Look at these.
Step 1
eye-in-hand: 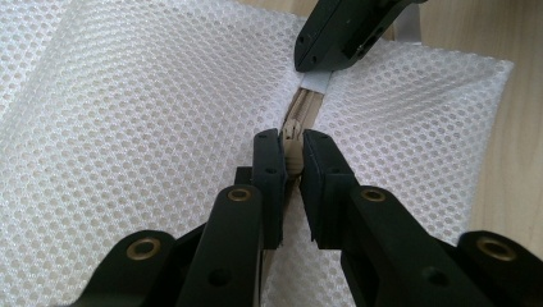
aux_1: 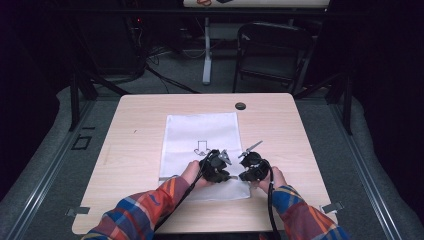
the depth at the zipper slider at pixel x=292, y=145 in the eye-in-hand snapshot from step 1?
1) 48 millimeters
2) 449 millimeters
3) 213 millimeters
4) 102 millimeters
4
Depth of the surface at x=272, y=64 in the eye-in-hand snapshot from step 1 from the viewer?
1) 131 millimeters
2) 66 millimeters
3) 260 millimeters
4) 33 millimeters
1
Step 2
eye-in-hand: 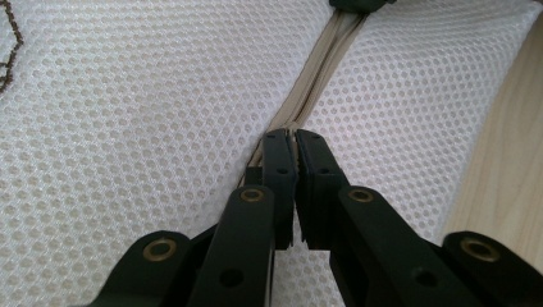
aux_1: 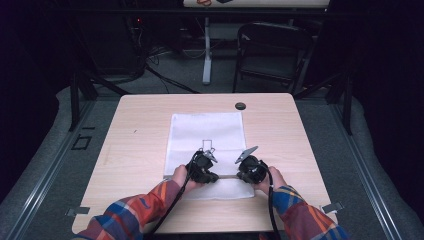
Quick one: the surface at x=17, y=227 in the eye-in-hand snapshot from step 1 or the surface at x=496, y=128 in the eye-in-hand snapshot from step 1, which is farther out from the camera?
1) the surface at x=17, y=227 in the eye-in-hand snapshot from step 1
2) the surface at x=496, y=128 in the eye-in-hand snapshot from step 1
2
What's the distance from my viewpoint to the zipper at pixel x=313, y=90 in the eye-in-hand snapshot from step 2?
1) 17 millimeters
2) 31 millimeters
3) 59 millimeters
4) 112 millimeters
4
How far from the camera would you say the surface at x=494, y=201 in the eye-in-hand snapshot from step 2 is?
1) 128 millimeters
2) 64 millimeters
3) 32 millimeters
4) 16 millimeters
1
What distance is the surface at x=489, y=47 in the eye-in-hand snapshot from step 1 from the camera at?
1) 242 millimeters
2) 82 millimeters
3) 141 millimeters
3
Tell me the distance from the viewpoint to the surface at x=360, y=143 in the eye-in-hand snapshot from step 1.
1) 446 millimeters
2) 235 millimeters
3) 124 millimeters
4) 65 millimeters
3
